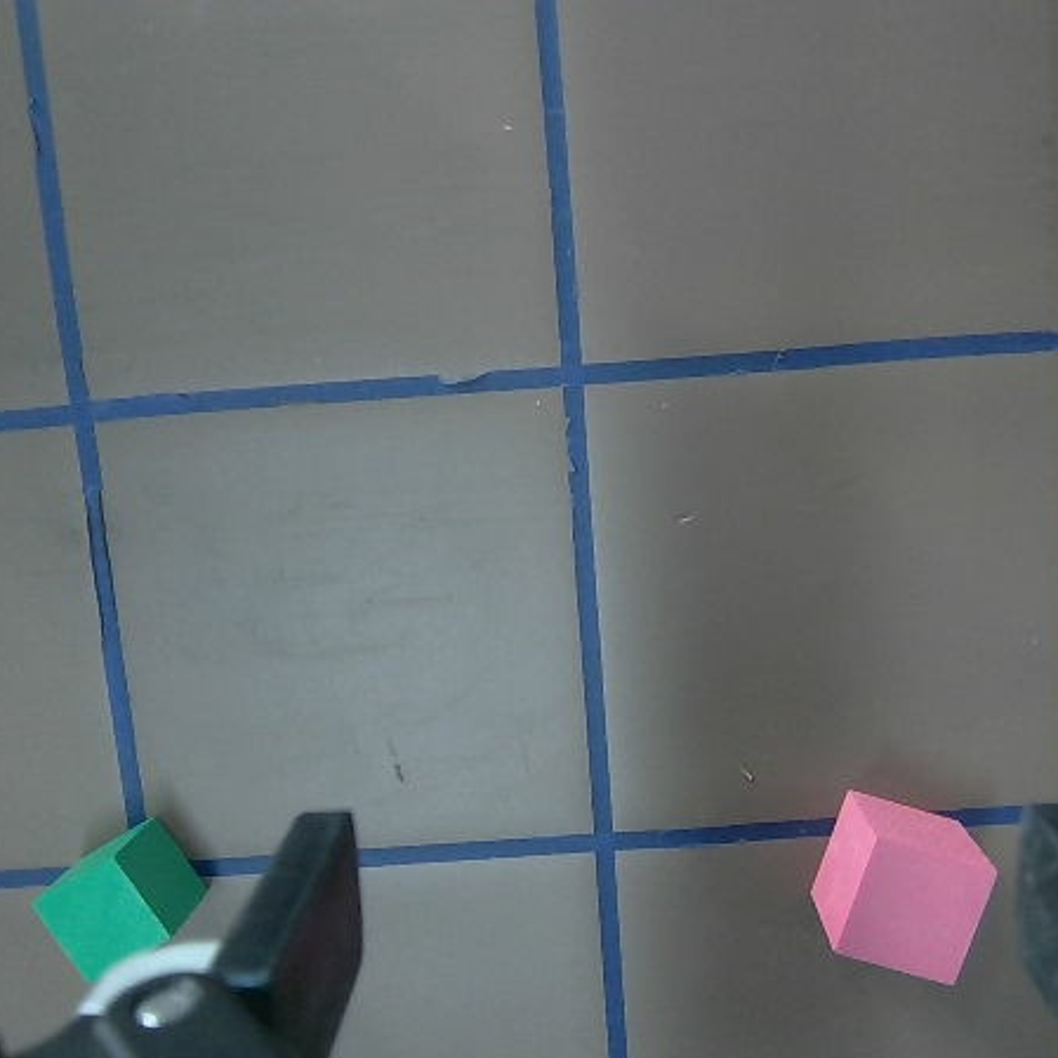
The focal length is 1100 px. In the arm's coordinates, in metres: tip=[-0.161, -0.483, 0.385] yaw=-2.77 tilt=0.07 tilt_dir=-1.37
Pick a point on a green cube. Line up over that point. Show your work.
Green cube: at (121, 891)
Spot straight below the gripper: (640, 535)
Offset right in the image ≈ -0.246 m
Offset up in the image ≈ -0.162 m
Image right, in the arm's axes = (cos(yaw), sin(yaw)) = (cos(-2.77), sin(-2.77)) = (-0.932, -0.363)
Image up, in the arm's axes = (-sin(yaw), cos(yaw)) = (0.363, -0.932)
Move = offset right × image right + offset up × image up = -0.246 × (-0.932, -0.363) + (-0.162) × (0.363, -0.932) = (0.170, 0.240) m
Goal = tip + move = (-0.161, -0.483) + (0.170, 0.240) = (0.009, -0.243) m
Length of the move = √(0.170² + 0.240²) = 0.294 m
Lined up already (within 0.02 m)? 0.294 ≥ 0.02, so no
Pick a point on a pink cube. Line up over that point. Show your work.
Pink cube: at (903, 882)
Spot straight below the gripper: (640, 535)
Offset right in the image ≈ 0.116 m
Offset up in the image ≈ -0.151 m
Image right, in the arm's axes = (cos(yaw), sin(yaw)) = (cos(-2.77), sin(-2.77)) = (-0.932, -0.363)
Image up, in the arm's axes = (-sin(yaw), cos(yaw)) = (0.363, -0.932)
Move = offset right × image right + offset up × image up = 0.116 × (-0.932, -0.363) + (-0.151) × (0.363, -0.932) = (-0.163, 0.099) m
Goal = tip + move = (-0.161, -0.483) + (-0.163, 0.099) = (-0.324, -0.384) m
Length of the move = √((-0.163)² + 0.099²) = 0.191 m
Lined up already (within 0.02 m)? 0.191 ≥ 0.02, so no
